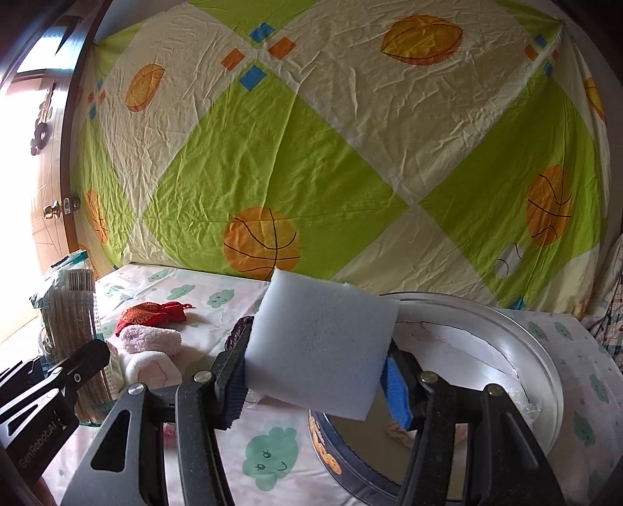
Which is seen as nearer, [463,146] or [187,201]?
[463,146]

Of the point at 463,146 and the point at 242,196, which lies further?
the point at 242,196

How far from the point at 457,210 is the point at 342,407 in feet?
1.20

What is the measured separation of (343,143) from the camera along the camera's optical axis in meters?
0.31

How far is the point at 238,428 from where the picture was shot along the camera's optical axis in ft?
0.58

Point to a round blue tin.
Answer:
(545, 374)

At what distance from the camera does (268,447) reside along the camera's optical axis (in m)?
0.16

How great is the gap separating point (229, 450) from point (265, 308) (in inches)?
6.38

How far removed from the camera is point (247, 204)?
37.8 cm

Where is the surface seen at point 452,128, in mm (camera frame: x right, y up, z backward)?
(206, 208, -268)

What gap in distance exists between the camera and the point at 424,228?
0.36 metres

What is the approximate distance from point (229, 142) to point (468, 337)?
1.550 ft

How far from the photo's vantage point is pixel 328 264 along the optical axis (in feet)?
1.37

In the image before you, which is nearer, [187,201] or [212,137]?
[212,137]

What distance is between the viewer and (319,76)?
273 millimetres

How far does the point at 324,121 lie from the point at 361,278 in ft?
0.89

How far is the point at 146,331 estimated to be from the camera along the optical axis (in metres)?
0.21

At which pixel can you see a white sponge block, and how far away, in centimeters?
(320, 343), 9.3 centimeters

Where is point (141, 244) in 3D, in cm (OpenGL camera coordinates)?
(-42.6, 5.8, -47.5)
